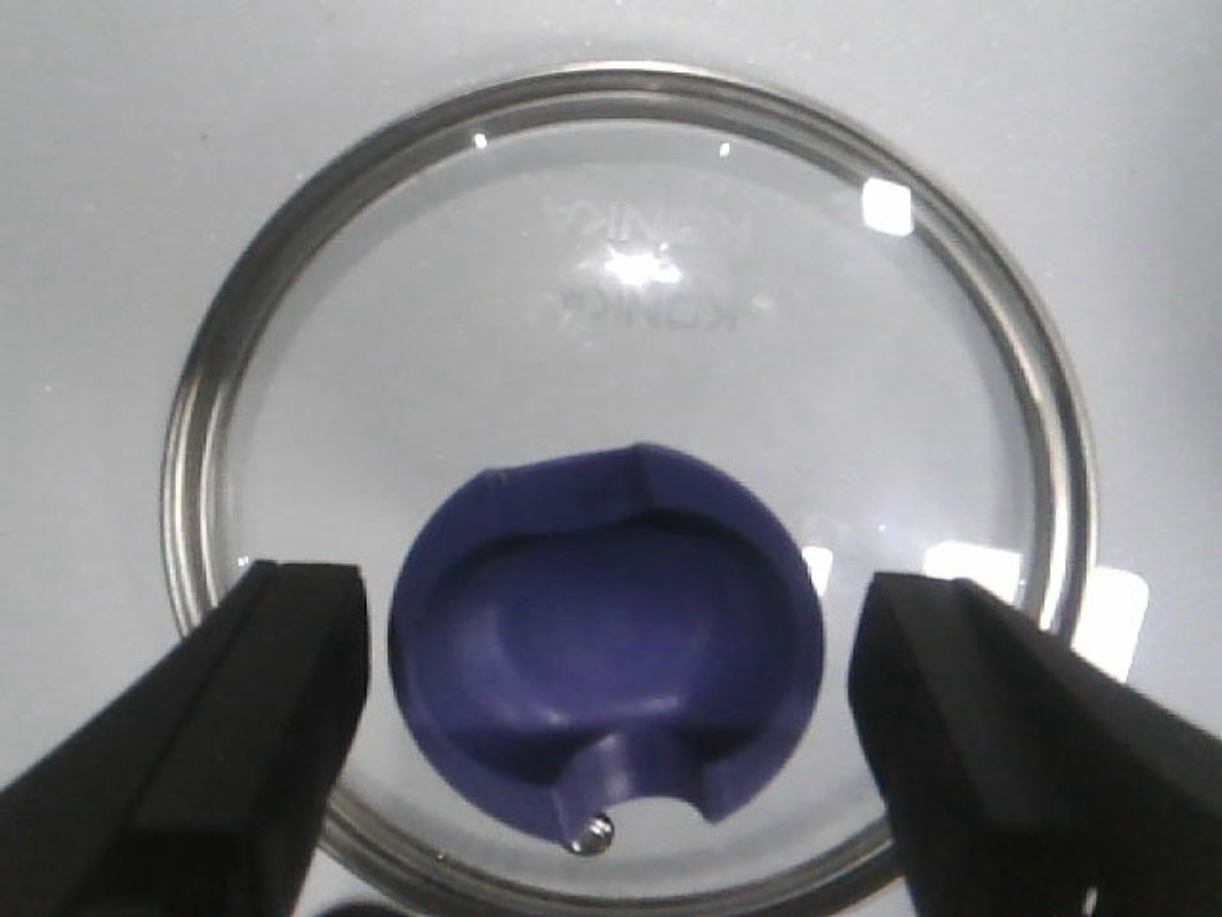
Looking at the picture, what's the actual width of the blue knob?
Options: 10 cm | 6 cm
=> 6 cm
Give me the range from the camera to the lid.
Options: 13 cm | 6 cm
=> 13 cm
